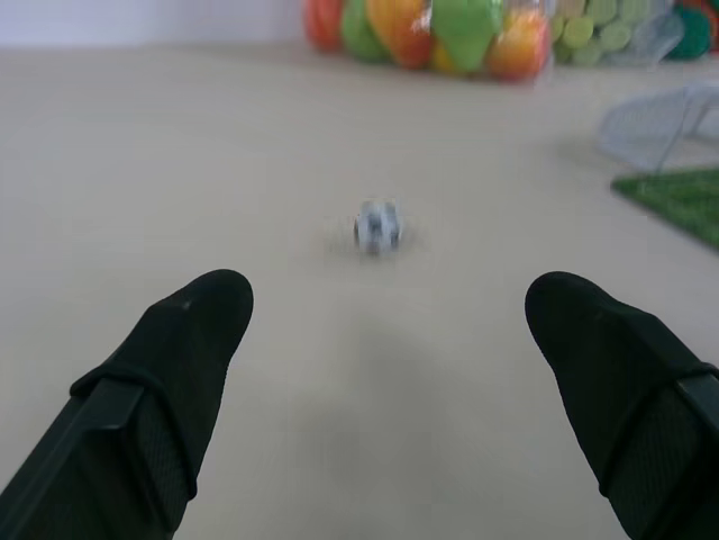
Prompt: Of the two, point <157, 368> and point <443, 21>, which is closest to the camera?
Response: Point <157, 368>.

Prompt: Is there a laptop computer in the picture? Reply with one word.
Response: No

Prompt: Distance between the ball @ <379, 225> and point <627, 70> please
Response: 55.4 centimetres.

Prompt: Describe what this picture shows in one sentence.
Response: Two black gripper fingers reach over a pale surface toward a small, blurry white and grey ball, with colourful items in clear packaging behind it and a patch of green turf and a small white net at the right.

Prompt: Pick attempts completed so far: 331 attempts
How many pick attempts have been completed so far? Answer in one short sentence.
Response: So far, 331 attempts have been completed.

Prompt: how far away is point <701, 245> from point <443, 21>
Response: 37.4 centimetres.

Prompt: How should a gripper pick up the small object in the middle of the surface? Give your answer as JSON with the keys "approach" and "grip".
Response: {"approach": "center the fingers on either side of it", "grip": "close slowly and gently so it does not roll away"}

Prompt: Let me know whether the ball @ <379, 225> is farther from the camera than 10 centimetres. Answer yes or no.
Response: Yes.

